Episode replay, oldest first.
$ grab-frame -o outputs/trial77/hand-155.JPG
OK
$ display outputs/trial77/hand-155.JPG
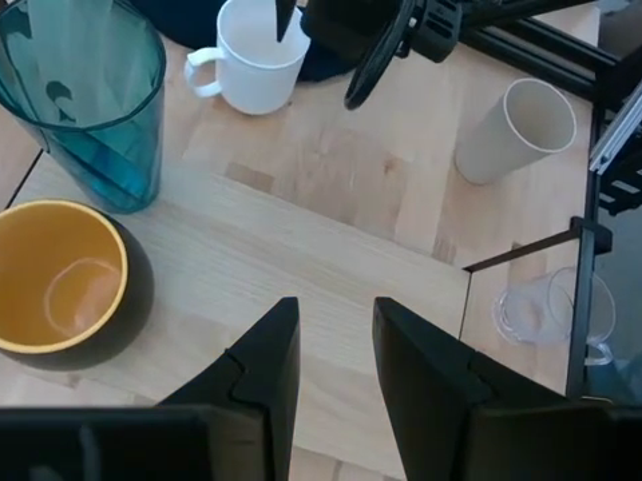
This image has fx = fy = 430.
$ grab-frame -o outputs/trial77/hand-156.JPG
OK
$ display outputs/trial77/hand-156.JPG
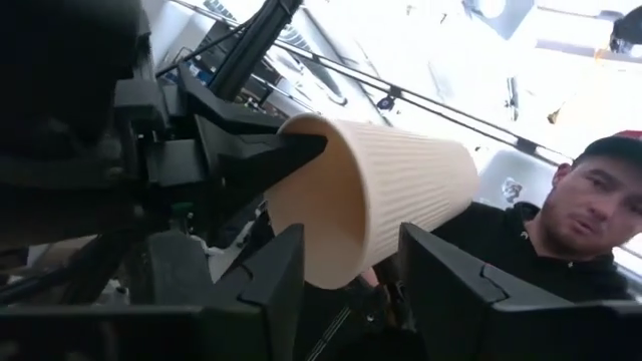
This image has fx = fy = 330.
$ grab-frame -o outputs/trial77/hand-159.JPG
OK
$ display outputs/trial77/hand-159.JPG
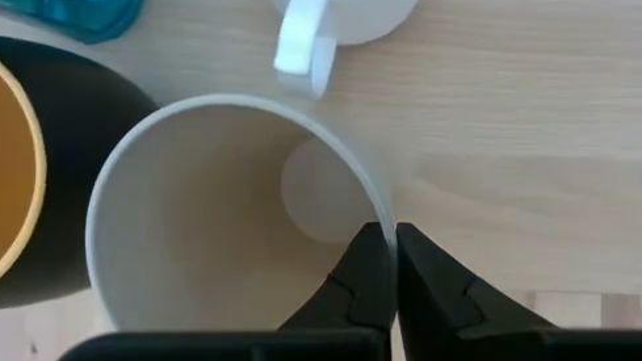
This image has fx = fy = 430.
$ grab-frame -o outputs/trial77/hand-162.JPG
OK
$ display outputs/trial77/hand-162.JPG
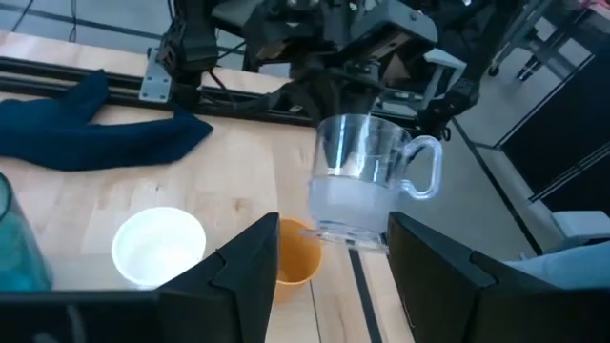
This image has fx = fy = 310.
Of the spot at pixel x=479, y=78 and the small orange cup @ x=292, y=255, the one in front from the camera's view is the small orange cup @ x=292, y=255.
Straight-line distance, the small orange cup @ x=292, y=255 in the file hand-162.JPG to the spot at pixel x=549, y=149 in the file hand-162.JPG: 261 centimeters.
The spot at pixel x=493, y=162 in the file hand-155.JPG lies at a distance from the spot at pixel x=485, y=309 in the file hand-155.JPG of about 16 centimeters.
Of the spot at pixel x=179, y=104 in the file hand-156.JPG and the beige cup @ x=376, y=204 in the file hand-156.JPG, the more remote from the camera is the spot at pixel x=179, y=104 in the file hand-156.JPG.
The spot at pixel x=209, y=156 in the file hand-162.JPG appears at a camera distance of 58 centimeters.
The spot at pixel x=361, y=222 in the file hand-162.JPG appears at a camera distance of 19 centimeters.
